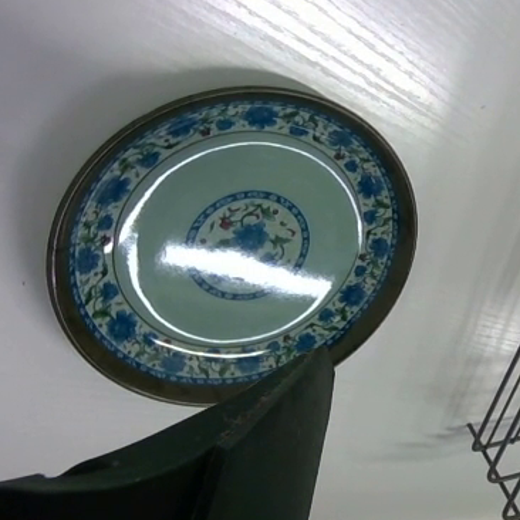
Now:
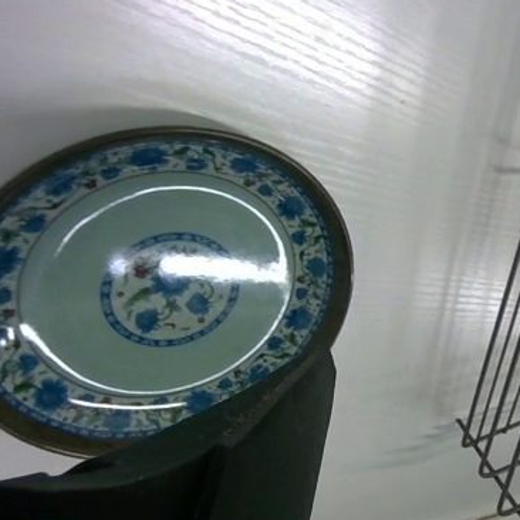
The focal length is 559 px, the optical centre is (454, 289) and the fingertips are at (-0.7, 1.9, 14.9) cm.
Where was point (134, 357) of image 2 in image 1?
[201, 304]
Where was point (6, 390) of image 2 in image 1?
[87, 313]
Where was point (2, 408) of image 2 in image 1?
[81, 331]
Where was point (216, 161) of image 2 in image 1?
[317, 130]
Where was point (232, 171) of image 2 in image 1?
[327, 142]
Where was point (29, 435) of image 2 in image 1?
[97, 361]
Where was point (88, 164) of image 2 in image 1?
[210, 112]
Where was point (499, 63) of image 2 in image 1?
out of view
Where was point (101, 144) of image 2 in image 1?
[226, 95]
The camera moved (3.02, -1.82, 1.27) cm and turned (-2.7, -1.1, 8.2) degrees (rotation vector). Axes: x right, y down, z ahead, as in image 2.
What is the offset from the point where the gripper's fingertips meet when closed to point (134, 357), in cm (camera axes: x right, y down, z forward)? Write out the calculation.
Match in image 1: (201, 304)
Lens distortion: small
Without the rotation = (201, 304) rotated by (2.7, 1.1, -8.2) degrees = (217, 313)
Parallax in x = 217 - 134 = 83 px
Pixels from centre = 217 - 454 = -237 px
Depth = (focal length * move right - pixels from centre * move ahead) / parallax = (559 * 3.02 - (-237) * 1.27) / 83 = (1688.18 - (-300.99)) / 83 = 1989.17 / 83 = 24.0 cm
Right of the camera: about -13.9 cm
Down from the camera: about 3.0 cm
Offset = (right, down, depth) - fingertips = (-13.9, 3.0, 24.0) - (-0.7, 1.9, 14.9) = (-13.2, 1.1, 9.1) cm
Between the fingers? no
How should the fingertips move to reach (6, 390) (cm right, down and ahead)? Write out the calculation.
Match in image 1: (87, 313)
Lens distortion: small
Without the rotation = (87, 313) rotated by (2.7, 1.1, -8.2) degrees = (108, 337)
Parallax in x = 108 - 6 = 102 px
Pixels from centre = 108 - 454 = -346 px
Depth = (focal length * move right - pixels from centre * move ahead) / parallax = (559 * 3.02 - (-346) * 1.27) / 102 = (1688.18 - (-439.42)) / 102 = 2127.6 / 102 = 20.9 cm
Right of the camera: about -17.0 cm
Down from the camera: about 3.8 cm
Offset = (right, down, depth) - fingertips = (-17.0, 3.8, 20.9) - (-0.7, 1.9, 14.9) = (-16.3, 1.9, 6.0) cm
Between the fingers? no
